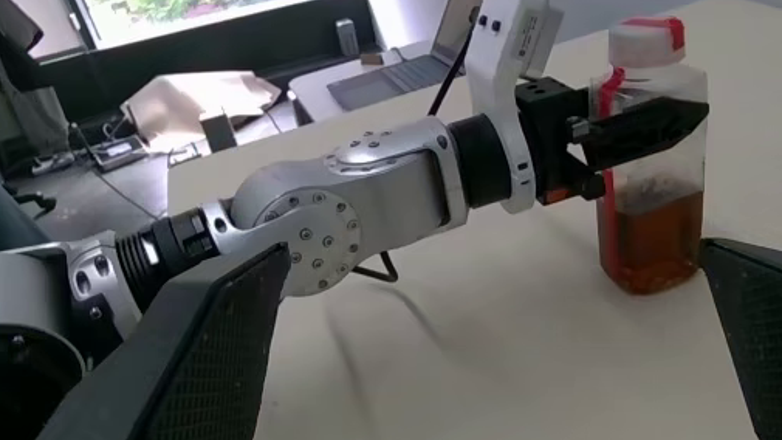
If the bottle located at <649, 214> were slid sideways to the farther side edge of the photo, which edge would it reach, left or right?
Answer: left
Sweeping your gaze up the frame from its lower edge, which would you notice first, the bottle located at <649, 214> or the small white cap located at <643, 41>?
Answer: the bottle
